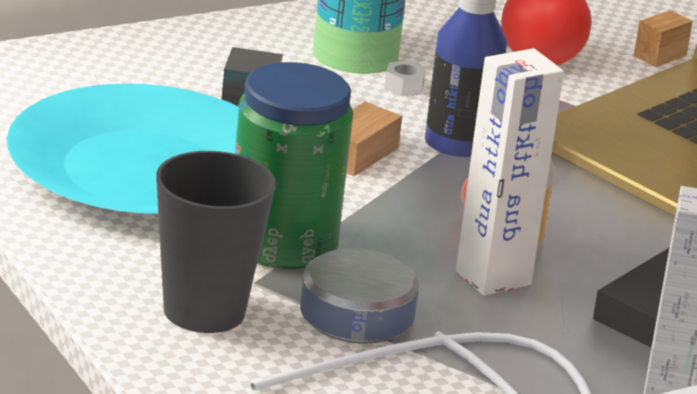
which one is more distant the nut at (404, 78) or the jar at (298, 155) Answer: the nut
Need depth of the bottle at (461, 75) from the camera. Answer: 2.24 m
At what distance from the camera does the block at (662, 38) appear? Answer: 2.45 m
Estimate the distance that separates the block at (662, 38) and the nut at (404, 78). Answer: 0.25 m
